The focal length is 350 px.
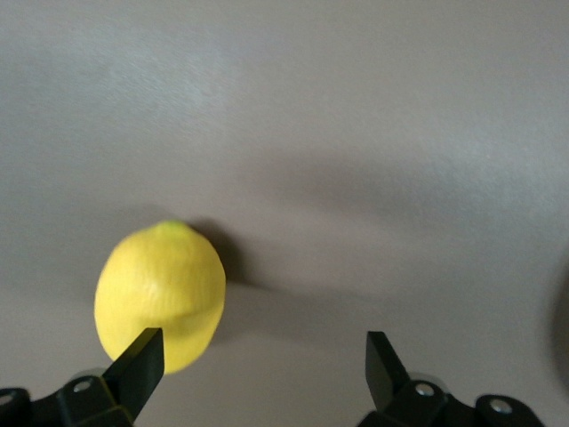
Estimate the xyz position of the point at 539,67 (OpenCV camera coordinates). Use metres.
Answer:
(0.140, -0.083, 0.189)

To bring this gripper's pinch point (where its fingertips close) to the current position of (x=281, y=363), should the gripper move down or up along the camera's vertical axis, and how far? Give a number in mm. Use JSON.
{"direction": "down", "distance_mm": 36}

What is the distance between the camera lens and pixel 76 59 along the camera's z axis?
0.187 metres

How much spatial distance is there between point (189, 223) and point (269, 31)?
0.386ft

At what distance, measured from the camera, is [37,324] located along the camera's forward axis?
0.222 m

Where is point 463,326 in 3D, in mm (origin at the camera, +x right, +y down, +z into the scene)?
(117, 72, 227)

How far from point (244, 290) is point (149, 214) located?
7.4cm

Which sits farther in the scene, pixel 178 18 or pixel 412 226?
pixel 412 226

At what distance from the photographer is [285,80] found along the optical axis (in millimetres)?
190

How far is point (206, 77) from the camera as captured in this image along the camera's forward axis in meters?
0.189

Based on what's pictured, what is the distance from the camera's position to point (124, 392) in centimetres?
11.5

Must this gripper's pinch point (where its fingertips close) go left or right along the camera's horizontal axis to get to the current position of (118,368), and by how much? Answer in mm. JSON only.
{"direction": "left", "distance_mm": 47}

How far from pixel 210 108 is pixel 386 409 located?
0.167m

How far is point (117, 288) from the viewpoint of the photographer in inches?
6.52

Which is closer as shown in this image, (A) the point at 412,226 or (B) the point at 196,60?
(B) the point at 196,60

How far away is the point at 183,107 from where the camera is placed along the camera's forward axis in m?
0.193

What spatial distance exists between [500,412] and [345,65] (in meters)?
0.169

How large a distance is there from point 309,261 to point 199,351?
0.269ft

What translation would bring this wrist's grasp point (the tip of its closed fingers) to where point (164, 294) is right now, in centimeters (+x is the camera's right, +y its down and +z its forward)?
(-4.9, -2.5, 0.0)

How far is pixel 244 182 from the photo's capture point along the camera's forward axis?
203mm

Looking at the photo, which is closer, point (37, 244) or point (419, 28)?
point (419, 28)

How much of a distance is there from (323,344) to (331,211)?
0.299 feet

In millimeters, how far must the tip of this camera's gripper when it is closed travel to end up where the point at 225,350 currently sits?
77

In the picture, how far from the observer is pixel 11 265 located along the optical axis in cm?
21.2

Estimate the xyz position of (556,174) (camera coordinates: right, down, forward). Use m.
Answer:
(0.160, -0.025, 0.204)
